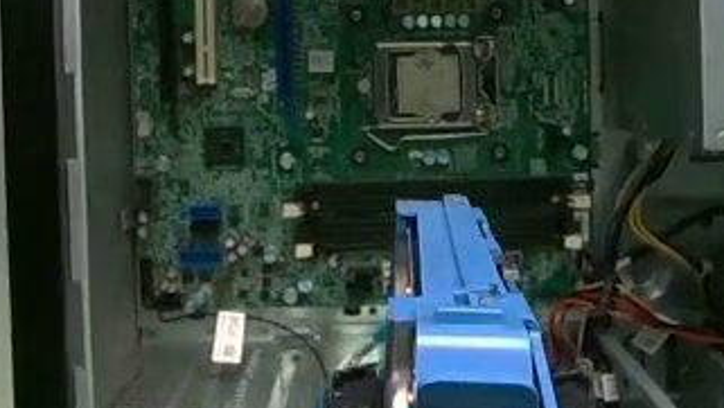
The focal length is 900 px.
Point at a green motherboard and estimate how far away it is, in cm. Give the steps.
Location: (359, 41)
Edge pixels: (134, 83), (592, 83)
Apparent size = 592 - 134 = 458 px
Real size: about 24.2 cm
Distance = focal length * real size / apparent size = 900 * 24.2 / 458 = 47.6 cm
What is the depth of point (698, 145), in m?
0.344
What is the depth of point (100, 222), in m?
0.422
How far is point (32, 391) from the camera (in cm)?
31.7
